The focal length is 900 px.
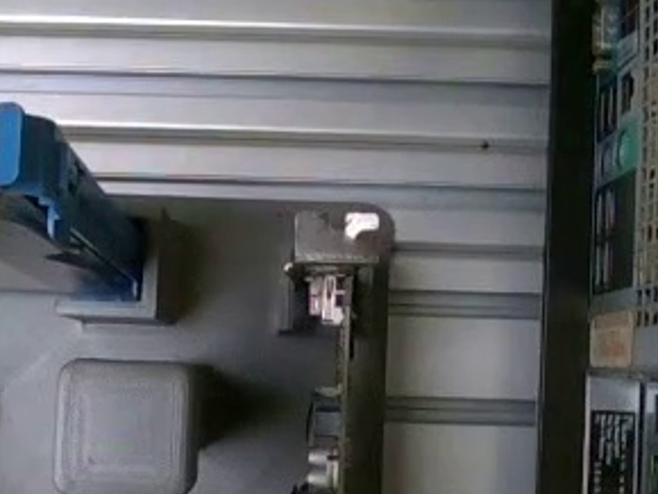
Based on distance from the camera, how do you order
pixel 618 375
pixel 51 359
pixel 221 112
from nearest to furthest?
pixel 618 375 < pixel 51 359 < pixel 221 112

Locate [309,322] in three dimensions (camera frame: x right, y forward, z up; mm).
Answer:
(-7, 297, -26)

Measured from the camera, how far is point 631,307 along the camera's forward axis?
0.916ft

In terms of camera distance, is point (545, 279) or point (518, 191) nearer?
point (545, 279)

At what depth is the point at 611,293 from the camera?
0.976ft

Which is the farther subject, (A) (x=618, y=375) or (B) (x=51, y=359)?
(B) (x=51, y=359)

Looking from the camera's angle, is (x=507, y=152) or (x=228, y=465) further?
(x=507, y=152)

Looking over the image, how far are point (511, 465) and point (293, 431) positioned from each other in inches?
3.21

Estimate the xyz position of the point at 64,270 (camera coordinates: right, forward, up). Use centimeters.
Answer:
(-7.7, 25.8, -0.7)

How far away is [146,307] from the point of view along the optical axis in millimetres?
284

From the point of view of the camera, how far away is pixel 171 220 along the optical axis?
0.308 metres

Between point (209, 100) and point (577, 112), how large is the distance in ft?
0.439

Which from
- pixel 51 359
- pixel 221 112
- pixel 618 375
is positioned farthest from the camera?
pixel 221 112

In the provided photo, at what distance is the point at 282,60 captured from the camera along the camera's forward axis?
0.347m

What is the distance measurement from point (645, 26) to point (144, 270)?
173 millimetres

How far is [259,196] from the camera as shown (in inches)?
13.32

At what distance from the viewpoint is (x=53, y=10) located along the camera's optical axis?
345 mm

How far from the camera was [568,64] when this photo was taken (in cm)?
33.0

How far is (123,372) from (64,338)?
149 mm

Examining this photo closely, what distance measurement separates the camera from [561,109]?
328 millimetres

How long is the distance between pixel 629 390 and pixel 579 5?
0.138 metres

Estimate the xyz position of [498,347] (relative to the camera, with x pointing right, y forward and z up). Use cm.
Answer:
(6.2, 33.3, -3.8)

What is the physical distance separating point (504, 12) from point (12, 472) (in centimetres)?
25.1
